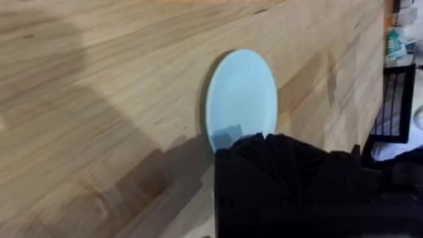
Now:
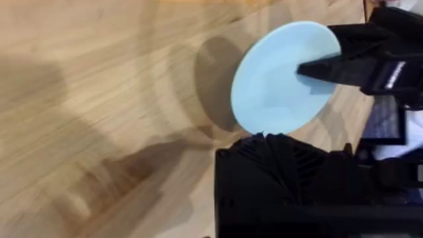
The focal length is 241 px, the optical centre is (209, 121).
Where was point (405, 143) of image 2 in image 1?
[407, 142]
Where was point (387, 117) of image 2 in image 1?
[391, 117]
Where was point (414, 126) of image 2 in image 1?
[415, 129]
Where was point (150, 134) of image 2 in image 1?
[166, 142]
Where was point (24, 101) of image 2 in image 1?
[13, 104]
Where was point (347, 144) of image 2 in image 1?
[355, 145]
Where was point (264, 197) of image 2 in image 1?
on the gripper
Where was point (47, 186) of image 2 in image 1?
[44, 210]
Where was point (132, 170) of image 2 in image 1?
[145, 185]
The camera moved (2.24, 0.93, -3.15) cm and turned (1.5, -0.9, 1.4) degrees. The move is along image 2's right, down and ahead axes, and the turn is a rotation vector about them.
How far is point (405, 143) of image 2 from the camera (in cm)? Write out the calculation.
Same point in image 1: (407, 142)
Lens distortion: small
Corrected for the turn = (407, 142) rotated by (-1.5, 0.9, -1.4) degrees = (414, 144)
Shift in x = 414 - 405 = 9 px, too small to triangulate
Depth by eye ≈ 125.8 cm
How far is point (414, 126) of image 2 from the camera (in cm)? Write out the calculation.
Same point in image 1: (415, 129)
Lens distortion: small
Corrected for the turn = (415, 129) rotated by (-1.5, 0.9, -1.4) degrees = (422, 130)
Shift in x = 422 - 414 = 8 px, too small to triangulate
Depth by eye ≈ 133.1 cm
